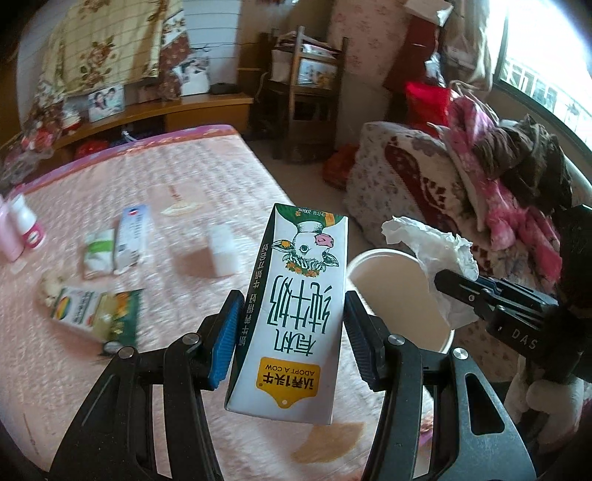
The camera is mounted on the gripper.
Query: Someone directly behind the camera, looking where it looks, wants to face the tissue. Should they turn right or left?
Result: right
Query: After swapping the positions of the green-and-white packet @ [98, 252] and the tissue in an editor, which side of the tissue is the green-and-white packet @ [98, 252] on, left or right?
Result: right
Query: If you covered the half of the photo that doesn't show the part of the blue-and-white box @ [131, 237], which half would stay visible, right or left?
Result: left
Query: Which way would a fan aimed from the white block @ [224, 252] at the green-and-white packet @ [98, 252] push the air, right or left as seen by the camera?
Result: left
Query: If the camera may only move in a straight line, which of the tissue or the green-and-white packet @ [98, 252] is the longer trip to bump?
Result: the green-and-white packet
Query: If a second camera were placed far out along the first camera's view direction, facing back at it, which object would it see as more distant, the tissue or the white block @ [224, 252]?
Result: the tissue
